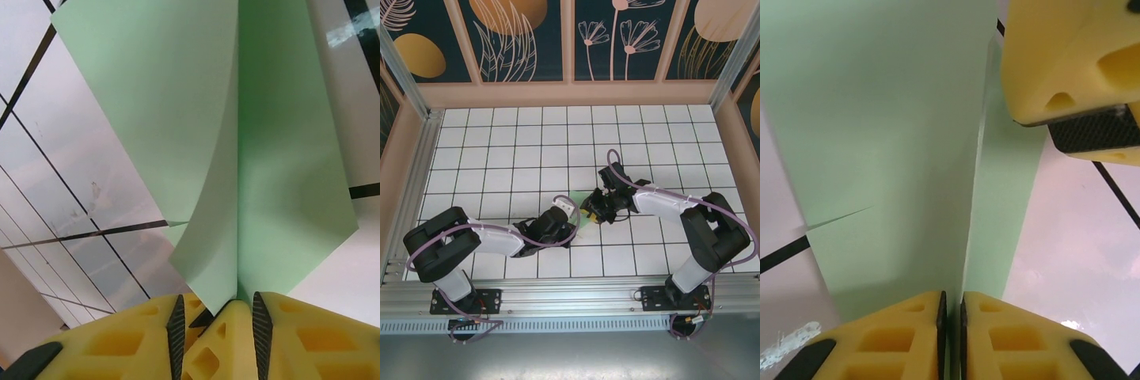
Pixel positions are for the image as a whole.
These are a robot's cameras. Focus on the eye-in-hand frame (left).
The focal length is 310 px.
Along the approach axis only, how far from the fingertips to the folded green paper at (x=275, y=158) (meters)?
0.025 meters
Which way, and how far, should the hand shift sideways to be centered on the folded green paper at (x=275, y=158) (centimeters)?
right by 1.8 centimeters
